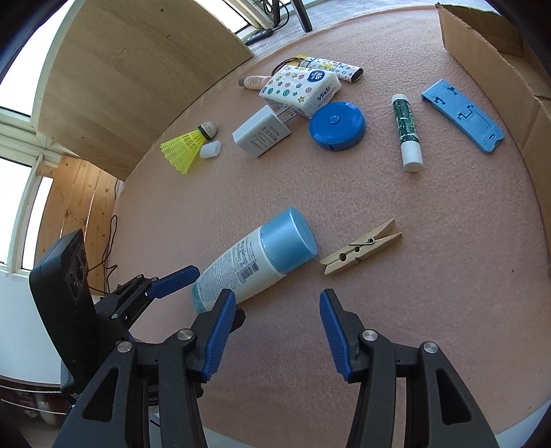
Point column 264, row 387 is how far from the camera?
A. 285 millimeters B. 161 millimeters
B. 161 millimeters
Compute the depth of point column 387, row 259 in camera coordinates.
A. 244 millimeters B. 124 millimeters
B. 124 millimeters
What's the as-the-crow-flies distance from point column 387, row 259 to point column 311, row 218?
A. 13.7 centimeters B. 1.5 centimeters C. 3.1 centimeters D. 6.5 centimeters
D. 6.5 centimeters
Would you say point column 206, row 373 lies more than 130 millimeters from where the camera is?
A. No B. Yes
A. No
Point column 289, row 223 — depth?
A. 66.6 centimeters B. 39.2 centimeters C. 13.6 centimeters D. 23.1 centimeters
C. 13.6 centimeters
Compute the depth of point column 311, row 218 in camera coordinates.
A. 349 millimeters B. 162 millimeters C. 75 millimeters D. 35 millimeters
B. 162 millimeters
